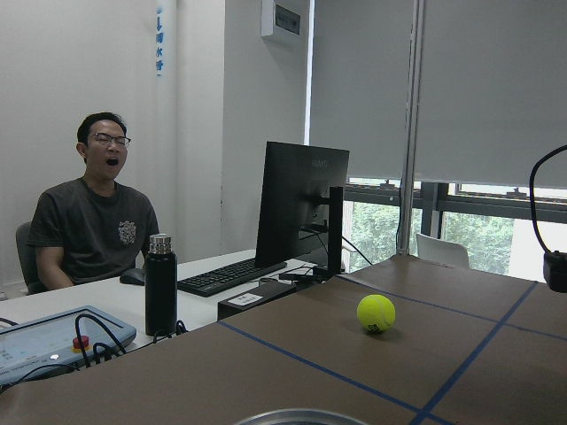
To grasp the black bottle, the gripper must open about 65 millimetres.
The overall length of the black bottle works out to 228 millimetres.
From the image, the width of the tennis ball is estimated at 66 millimetres.
